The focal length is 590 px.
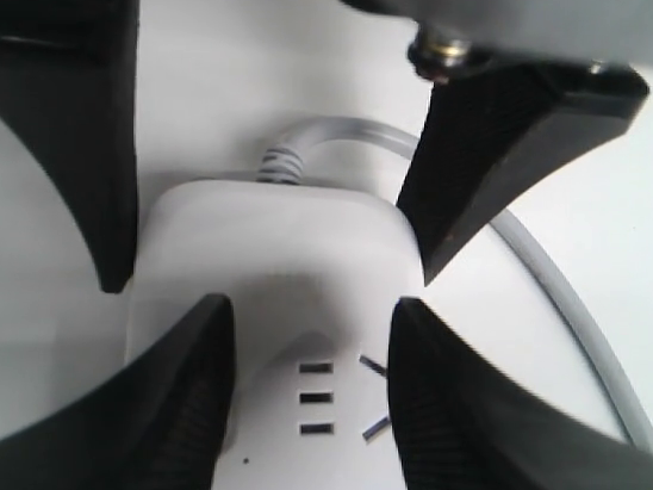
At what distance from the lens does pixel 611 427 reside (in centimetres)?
18.9

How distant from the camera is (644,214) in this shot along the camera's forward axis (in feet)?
0.69

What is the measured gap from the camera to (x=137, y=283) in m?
0.13

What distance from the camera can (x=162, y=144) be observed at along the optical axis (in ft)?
0.56

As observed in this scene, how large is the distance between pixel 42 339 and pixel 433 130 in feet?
0.36

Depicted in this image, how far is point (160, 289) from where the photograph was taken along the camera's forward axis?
0.13 metres

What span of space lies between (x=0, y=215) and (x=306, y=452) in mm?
96

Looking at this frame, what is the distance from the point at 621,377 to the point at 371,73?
12.4 cm

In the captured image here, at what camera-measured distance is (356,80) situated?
0.634 ft

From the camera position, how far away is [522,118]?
11.4cm

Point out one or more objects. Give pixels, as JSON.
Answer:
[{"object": "grey cord", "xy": [591, 326]}]

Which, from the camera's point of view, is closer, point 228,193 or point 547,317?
point 228,193

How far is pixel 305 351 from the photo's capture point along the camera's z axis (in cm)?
13.4

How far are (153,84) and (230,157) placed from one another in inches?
1.27

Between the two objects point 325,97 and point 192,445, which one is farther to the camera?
point 325,97

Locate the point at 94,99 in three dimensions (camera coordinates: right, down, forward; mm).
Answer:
(-38, -24, 93)

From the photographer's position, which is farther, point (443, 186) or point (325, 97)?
point (325, 97)

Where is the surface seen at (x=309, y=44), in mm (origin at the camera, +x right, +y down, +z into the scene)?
(-6, -66, 191)
